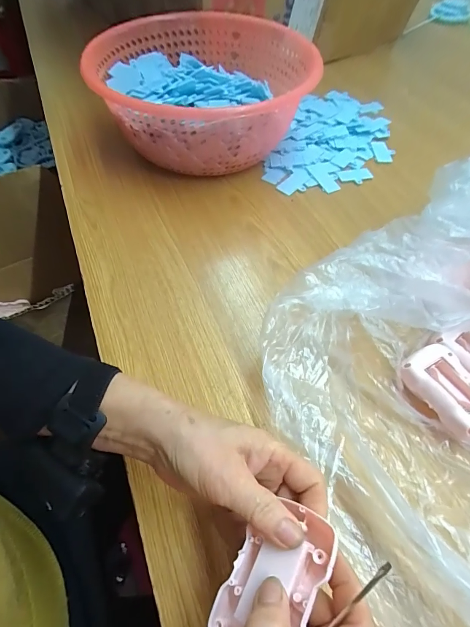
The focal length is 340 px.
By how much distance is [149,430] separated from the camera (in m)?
0.21

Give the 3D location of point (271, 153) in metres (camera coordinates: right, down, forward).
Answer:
(0.057, -0.252, 0.581)

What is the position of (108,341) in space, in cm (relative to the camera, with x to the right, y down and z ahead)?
(-13.6, 3.2, 35.5)

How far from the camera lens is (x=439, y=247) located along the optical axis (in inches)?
14.04

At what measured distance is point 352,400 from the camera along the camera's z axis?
0.32m

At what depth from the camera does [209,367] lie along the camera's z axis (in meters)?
0.34

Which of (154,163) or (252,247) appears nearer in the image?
(252,247)

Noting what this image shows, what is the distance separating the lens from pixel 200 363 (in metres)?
0.34

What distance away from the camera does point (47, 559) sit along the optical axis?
0.30m

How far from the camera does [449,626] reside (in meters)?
0.21

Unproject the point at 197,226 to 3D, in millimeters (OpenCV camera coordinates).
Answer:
(-53, -116, 482)

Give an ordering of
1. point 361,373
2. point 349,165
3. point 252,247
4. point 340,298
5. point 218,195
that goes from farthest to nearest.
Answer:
point 349,165 → point 218,195 → point 252,247 → point 361,373 → point 340,298

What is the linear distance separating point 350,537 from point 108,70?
66.9 cm

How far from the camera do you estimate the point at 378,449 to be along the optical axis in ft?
0.97

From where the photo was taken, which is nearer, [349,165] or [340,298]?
[340,298]

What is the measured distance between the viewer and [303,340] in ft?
1.07

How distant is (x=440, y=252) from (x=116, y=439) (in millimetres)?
350

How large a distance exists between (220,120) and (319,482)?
0.42 metres

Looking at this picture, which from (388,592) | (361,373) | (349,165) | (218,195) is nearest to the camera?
(388,592)

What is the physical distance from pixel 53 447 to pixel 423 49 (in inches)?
49.14

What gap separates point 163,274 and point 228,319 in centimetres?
10.5

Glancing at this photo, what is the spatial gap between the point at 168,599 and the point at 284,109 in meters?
0.54

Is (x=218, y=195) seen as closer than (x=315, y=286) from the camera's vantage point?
No
